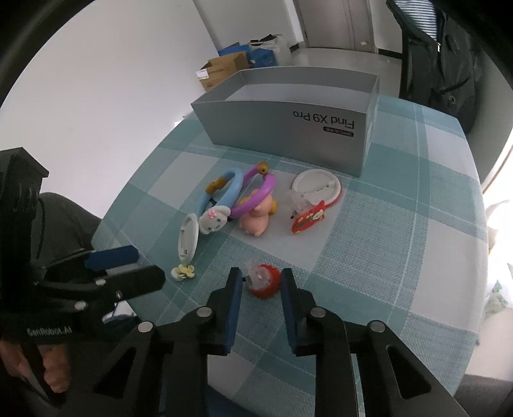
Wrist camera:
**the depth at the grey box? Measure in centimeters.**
12.5

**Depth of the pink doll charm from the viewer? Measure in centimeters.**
14.4

